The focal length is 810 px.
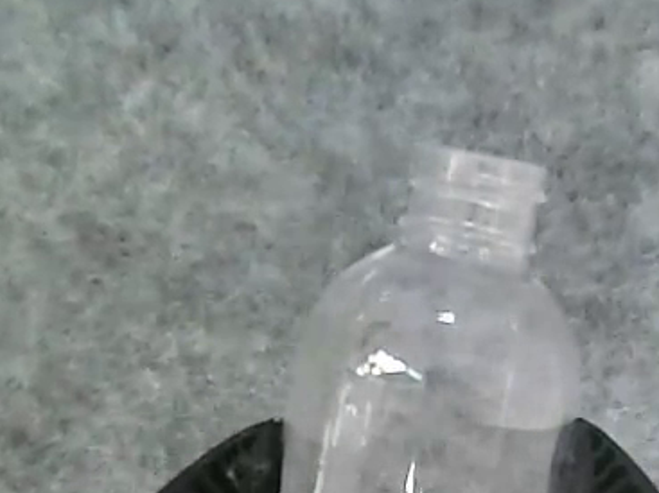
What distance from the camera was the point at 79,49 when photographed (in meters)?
0.12

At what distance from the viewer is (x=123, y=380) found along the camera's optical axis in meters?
0.13

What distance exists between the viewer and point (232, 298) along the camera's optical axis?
0.441ft

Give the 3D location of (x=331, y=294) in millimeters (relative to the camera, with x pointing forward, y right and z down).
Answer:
(134, 0, 8)

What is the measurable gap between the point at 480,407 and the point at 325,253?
3.6 centimetres

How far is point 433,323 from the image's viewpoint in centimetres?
13.2

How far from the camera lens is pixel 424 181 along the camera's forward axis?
0.14 m

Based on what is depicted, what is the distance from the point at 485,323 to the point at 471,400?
0.51 inches

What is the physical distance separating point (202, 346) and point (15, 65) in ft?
0.16

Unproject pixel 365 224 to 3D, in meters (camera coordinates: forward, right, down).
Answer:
(0.136, 0.006, -0.004)

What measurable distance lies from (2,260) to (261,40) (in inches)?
2.02

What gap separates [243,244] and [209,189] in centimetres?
1.0

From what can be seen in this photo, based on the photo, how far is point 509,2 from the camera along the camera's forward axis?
13.5cm

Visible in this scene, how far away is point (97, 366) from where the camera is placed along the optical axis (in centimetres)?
13.2

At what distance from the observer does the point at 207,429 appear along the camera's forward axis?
0.450ft

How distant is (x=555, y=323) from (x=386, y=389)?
34mm

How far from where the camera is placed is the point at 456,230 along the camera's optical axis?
132 mm

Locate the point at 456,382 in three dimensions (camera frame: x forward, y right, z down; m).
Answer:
(0.131, 0.021, 0.022)
